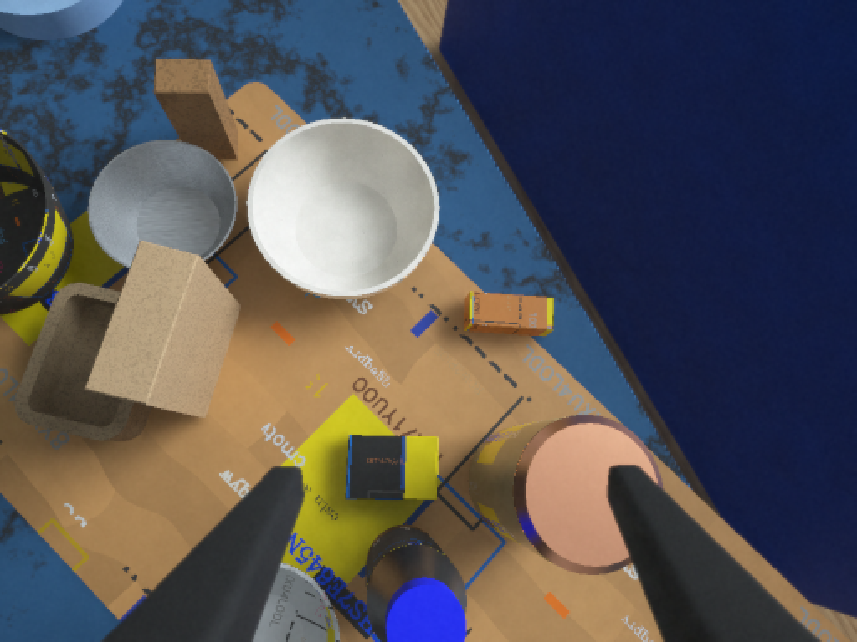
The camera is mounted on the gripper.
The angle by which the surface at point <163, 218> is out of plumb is 90 deg.
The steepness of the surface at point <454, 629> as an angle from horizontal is 0 deg.
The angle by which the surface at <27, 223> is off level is 0 deg.
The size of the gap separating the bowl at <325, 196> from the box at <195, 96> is 1.2 inches.
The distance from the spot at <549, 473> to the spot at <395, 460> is 4.8 inches.
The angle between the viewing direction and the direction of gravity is 14 deg.
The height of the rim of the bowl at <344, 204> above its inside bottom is 1.5 inches.
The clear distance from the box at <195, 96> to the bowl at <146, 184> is 0.2 inches.
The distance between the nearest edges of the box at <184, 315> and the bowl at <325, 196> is 1.1 inches.
